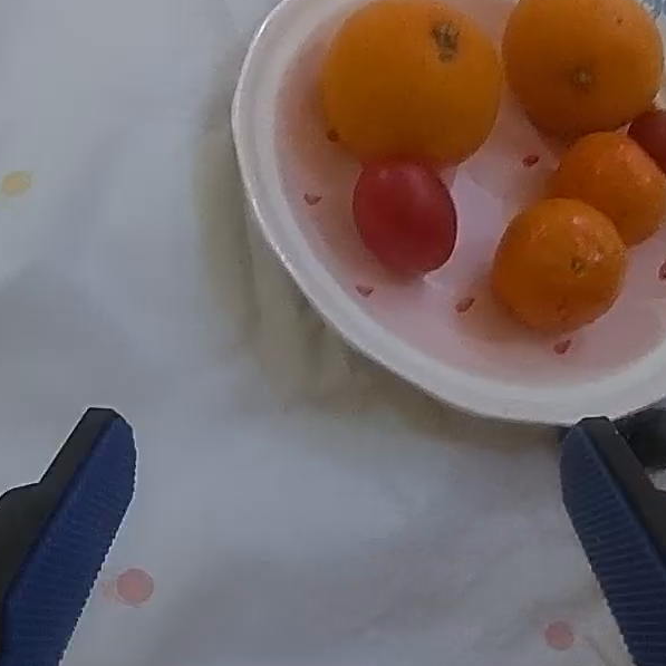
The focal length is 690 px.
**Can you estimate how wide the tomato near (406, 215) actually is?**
Roughly 3.2cm.

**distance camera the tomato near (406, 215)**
Roughly 20.8cm.

